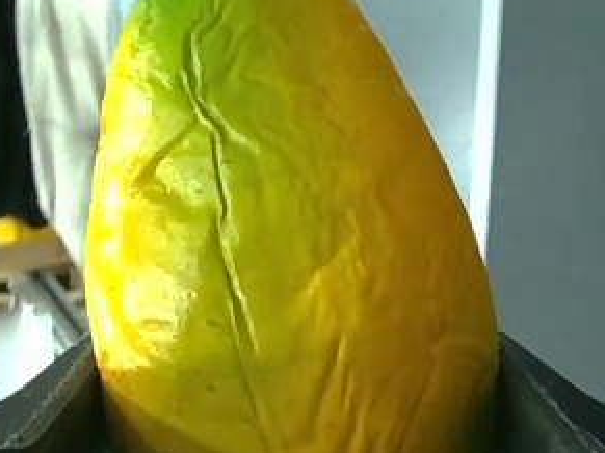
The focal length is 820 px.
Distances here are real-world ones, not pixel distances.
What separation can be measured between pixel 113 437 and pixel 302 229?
41 millimetres

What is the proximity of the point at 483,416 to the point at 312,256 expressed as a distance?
34mm

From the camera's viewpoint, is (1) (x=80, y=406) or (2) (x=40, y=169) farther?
(2) (x=40, y=169)

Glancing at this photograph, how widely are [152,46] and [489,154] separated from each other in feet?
0.566

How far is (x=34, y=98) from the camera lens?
1.009 metres

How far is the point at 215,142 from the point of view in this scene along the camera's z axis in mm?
113

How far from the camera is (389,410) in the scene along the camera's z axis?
105 millimetres

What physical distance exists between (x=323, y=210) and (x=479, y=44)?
186 millimetres

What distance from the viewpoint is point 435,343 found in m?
0.108

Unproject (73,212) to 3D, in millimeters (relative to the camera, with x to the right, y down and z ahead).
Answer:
(-282, -16, 1010)

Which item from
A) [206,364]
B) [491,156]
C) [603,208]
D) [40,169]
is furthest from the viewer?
[40,169]

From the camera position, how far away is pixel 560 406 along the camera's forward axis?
4.00 inches

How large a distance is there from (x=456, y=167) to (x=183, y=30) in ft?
0.606

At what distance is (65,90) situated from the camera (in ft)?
3.178

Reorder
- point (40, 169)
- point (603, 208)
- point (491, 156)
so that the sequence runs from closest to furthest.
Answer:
point (603, 208), point (491, 156), point (40, 169)

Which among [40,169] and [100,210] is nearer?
[100,210]

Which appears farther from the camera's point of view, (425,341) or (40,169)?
(40,169)

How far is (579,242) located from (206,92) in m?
0.159

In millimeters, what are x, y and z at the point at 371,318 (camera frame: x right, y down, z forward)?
(9, 12, 106)

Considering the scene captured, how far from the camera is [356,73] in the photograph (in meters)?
0.121

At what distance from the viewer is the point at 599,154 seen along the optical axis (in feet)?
0.764

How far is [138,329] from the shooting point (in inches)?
4.29

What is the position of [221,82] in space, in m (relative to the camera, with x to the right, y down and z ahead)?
(-0.012, -0.021, 0.118)
